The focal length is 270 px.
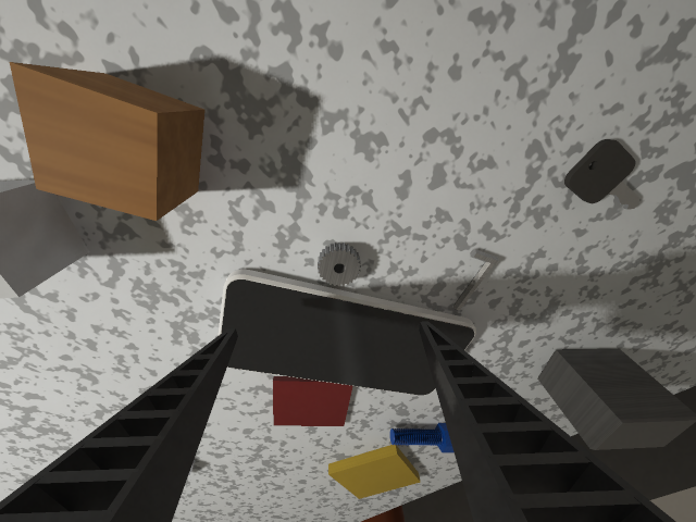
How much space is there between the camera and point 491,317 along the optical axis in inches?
6.85

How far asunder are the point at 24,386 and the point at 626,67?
1.220 feet

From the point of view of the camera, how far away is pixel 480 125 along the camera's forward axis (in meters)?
0.115

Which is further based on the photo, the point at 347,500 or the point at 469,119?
the point at 347,500

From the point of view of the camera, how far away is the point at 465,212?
13.5 centimetres

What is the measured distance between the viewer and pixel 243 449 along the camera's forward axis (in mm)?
239

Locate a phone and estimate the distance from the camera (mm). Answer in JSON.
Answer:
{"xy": [331, 333], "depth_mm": 161}

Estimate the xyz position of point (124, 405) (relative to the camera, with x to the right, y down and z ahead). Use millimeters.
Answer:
(-163, 105, 197)

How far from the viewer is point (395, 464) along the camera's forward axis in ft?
0.829

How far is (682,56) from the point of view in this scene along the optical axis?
0.107 m

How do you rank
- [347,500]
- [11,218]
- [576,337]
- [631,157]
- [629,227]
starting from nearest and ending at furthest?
[11,218], [631,157], [629,227], [576,337], [347,500]

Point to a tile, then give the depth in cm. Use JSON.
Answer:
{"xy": [309, 402], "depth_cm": 20.3}

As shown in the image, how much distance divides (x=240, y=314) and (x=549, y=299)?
0.614 ft

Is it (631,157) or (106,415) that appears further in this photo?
(106,415)

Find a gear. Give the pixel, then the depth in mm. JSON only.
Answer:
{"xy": [339, 271], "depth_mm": 142}

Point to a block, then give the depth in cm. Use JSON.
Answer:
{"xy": [109, 139], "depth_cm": 7.9}

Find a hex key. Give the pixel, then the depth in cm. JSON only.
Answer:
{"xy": [477, 277], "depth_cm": 15.3}

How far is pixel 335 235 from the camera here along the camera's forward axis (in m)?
0.137

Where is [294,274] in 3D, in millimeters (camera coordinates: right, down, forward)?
(-30, 7, 148)

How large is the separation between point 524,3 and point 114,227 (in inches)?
7.56

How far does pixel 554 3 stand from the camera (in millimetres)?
96

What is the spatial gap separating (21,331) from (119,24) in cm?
17.7

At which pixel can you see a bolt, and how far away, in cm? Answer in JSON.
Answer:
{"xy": [423, 437], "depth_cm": 22.3}
